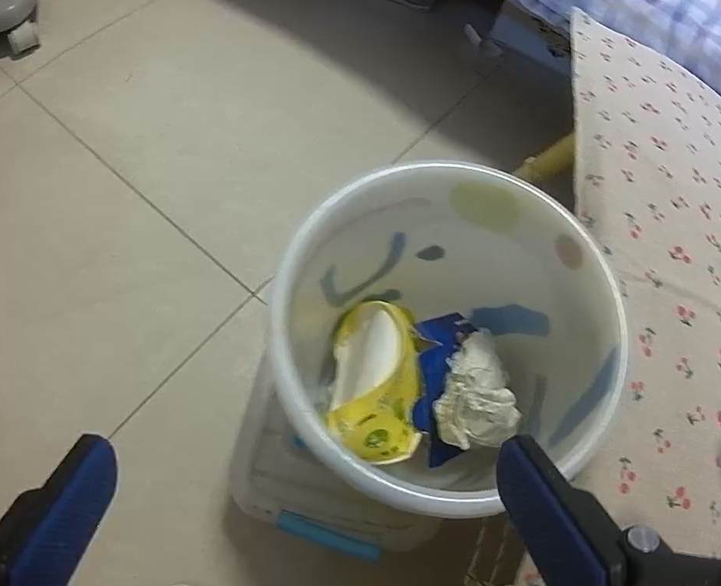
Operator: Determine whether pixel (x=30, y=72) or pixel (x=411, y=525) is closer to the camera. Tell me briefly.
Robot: Pixel (x=411, y=525) is nearer.
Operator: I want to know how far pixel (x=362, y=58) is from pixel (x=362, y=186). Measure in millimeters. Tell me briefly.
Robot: Approximately 604 millimetres.
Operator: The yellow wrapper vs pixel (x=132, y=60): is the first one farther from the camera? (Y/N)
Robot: N
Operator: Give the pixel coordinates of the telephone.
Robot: I can't find the telephone in this picture.
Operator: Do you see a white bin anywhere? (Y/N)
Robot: Y
